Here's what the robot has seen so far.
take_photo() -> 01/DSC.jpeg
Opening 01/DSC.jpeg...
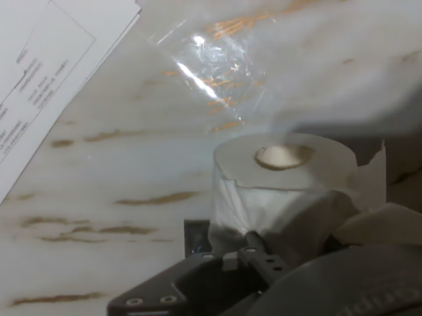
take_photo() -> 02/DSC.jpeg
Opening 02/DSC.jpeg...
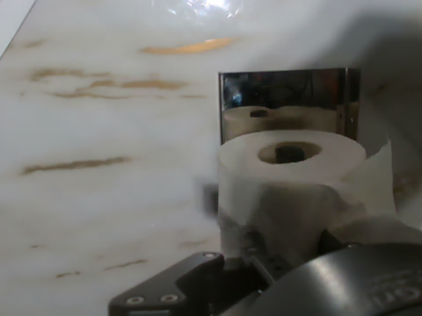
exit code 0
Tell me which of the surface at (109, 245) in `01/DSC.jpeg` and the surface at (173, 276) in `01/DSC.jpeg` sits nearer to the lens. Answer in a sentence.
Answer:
Between the surface at (109, 245) in `01/DSC.jpeg` and the surface at (173, 276) in `01/DSC.jpeg`, the lens is nearest to the surface at (173, 276) in `01/DSC.jpeg`.
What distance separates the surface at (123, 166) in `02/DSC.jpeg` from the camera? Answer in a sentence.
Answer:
Seen from the camera, the surface at (123, 166) in `02/DSC.jpeg` lies at a depth of 32.2 cm.
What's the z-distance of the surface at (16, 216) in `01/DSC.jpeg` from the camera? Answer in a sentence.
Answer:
From where the picture was taken, the surface at (16, 216) in `01/DSC.jpeg` is about 35.2 cm away.
